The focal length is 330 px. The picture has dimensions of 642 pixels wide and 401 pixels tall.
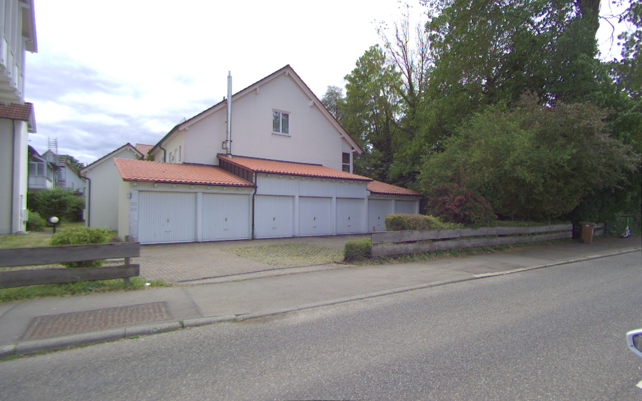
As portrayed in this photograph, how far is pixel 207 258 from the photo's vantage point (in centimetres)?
956

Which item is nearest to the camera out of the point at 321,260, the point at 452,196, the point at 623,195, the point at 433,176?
the point at 321,260

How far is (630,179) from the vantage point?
15001 mm

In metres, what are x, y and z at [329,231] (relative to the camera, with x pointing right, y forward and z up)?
(0.35, 18.84, -1.56)

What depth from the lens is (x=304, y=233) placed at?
58.4ft

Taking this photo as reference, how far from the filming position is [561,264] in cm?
872

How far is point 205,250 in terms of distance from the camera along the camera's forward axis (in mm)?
11004

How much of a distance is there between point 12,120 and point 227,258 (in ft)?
65.1

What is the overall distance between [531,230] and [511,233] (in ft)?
5.67

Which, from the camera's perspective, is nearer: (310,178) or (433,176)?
(433,176)

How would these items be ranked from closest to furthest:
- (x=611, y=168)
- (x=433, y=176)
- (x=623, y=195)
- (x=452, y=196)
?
(x=452, y=196) → (x=433, y=176) → (x=611, y=168) → (x=623, y=195)

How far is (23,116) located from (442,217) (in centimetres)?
2405

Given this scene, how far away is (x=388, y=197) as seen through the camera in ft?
71.9

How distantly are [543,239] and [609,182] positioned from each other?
145 inches

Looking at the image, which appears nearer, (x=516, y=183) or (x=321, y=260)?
(x=321, y=260)

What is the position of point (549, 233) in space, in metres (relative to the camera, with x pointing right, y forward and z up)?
(9.92, 14.42, -1.29)

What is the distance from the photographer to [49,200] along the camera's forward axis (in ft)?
86.6

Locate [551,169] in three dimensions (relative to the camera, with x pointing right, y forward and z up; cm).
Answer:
(945, 1361, 133)

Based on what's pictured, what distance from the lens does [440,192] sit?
11909 millimetres

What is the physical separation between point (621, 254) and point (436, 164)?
6357 mm

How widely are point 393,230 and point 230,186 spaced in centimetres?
891

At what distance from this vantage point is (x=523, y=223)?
13.2 m

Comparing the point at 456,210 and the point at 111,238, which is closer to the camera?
the point at 111,238
